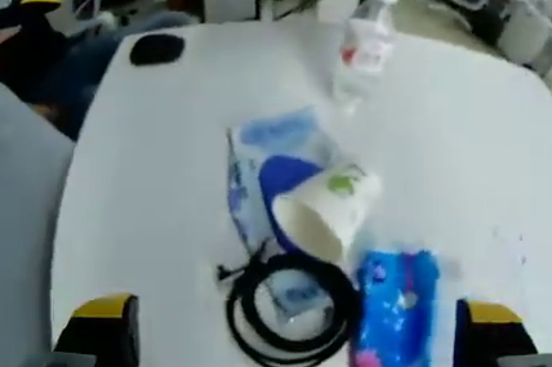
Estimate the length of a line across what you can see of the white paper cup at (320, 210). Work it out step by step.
Real span: about 8.1 cm
Edge pixels: (305, 252), (338, 163)
Span in the image = sqrt((338 - 305)^2 + (252 - 163)^2) = 95 px
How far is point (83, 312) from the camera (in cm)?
7.2
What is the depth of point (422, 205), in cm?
29.7
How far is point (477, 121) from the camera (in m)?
0.39
